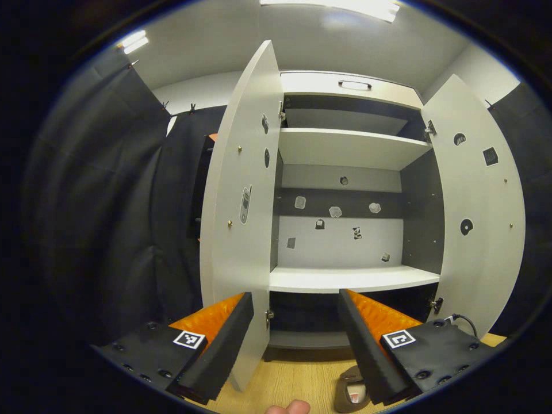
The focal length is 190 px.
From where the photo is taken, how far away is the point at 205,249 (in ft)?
0.495

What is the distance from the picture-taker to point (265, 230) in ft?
1.110

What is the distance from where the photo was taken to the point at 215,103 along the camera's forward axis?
1016 millimetres

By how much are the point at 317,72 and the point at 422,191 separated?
603 millimetres

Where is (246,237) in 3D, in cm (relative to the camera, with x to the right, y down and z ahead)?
(-3.9, 4.5, 24.1)

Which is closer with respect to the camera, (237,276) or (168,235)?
(237,276)

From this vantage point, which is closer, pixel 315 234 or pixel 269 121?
pixel 269 121

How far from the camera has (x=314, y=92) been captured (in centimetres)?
45.3

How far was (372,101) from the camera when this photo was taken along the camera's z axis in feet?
1.419

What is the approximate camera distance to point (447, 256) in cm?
29.3

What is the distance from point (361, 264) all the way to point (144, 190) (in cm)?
106.1

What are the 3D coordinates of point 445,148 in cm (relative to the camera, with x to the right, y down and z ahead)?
(43.6, -18.4, 30.4)

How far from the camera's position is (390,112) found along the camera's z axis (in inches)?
18.17

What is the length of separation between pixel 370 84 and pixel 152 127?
3.555 feet

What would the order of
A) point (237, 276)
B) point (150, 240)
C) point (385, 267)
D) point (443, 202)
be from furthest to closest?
1. point (150, 240)
2. point (385, 267)
3. point (443, 202)
4. point (237, 276)

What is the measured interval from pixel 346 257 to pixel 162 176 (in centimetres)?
99.4

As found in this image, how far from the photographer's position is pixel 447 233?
311 millimetres

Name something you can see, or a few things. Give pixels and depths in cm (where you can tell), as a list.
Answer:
- shoe cabinet [353, 279]: 42.2 cm
- slipper [351, 391]
